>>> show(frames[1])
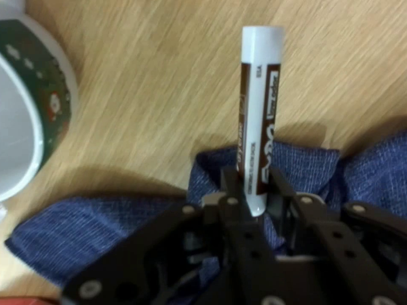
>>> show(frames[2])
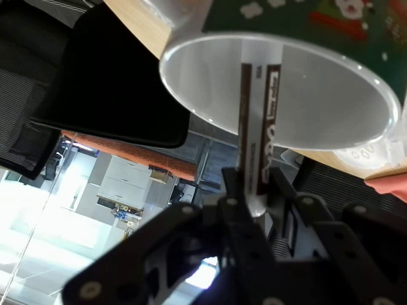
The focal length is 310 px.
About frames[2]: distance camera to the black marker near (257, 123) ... 14.2cm.
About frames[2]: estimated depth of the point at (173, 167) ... 435.9cm.
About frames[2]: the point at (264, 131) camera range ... 14.3cm.
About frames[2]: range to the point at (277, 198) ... 14.7cm.
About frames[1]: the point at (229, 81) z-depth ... 24.2cm.
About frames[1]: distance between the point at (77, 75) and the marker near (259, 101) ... 16.5cm.
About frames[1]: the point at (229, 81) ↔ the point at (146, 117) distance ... 7.4cm.
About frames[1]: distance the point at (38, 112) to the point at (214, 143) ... 14.5cm.
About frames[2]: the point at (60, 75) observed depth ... 66.0cm.
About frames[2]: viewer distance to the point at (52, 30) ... 117.6cm.
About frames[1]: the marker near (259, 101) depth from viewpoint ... 13.5cm.
